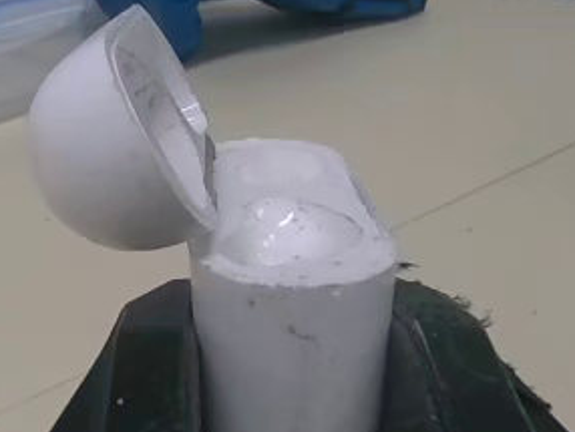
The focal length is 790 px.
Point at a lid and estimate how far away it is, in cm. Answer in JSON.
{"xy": [107, 129], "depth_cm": 7.0}
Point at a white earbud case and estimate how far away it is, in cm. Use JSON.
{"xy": [288, 298], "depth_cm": 7.2}
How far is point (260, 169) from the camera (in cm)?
8.6
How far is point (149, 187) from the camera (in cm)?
7.3
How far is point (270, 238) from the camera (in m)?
0.075
